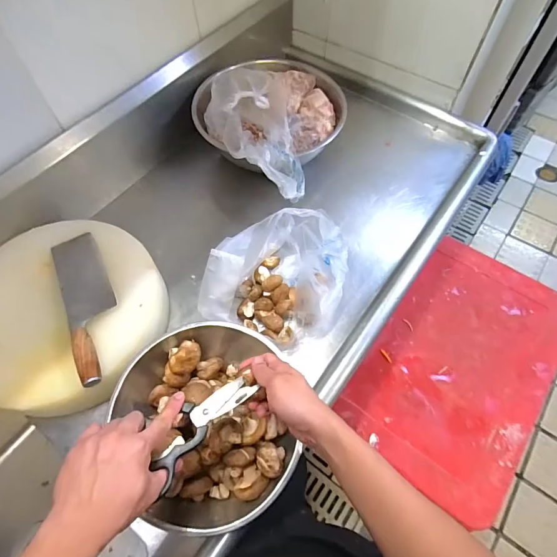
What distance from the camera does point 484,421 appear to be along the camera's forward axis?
84.5cm

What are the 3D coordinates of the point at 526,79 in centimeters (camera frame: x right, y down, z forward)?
(67.0, -53.7, 98.6)

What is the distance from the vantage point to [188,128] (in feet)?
2.891

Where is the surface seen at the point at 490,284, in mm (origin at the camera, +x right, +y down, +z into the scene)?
(587, 16, 1011)

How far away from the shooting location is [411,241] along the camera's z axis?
2.604ft

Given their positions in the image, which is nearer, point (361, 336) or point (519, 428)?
point (361, 336)

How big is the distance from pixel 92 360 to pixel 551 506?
1.488 m

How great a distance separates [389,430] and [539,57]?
100.6 centimetres

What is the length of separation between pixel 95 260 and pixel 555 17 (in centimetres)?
116.2

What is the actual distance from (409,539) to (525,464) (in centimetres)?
123.0

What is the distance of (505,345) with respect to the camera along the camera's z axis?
92.6cm

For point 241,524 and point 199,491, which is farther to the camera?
point 199,491

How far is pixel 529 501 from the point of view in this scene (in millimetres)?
1211

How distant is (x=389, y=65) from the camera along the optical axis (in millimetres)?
975

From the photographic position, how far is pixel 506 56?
3.170ft

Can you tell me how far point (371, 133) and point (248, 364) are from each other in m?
0.735

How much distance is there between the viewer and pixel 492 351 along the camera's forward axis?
0.916m

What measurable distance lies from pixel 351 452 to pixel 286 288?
0.366 meters

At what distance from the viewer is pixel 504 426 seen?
2.747 feet

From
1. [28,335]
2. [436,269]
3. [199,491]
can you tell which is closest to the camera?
[199,491]

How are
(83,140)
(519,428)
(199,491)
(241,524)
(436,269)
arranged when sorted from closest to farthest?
(241,524) → (199,491) → (83,140) → (519,428) → (436,269)

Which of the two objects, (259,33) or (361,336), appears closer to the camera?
(361,336)

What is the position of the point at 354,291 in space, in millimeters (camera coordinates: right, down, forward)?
(156, 26, 743)
